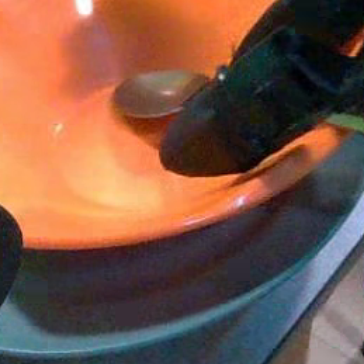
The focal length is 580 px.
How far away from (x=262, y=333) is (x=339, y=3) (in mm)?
120

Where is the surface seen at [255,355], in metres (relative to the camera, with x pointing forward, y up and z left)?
(0.206, -0.062, -0.026)

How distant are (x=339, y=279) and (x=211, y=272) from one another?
64 mm

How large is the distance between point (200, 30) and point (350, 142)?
0.11 m

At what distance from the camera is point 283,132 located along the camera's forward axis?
0.583ft

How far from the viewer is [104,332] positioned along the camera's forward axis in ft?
0.61

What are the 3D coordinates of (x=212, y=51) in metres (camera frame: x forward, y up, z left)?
(0.281, 0.063, -0.015)

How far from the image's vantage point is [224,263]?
197 millimetres

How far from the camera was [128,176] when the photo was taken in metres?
0.26

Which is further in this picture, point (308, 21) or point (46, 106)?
point (46, 106)

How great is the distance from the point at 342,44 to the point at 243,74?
0.03 metres

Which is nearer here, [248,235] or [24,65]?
[248,235]

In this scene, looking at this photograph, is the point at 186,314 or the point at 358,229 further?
the point at 358,229

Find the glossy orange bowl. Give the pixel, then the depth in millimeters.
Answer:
[41,93], 282 millimeters

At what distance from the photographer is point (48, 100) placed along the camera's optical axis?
0.28 metres

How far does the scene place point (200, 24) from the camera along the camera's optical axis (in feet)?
0.93

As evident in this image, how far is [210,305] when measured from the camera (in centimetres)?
18.6

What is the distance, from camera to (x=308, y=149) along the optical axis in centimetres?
18.3
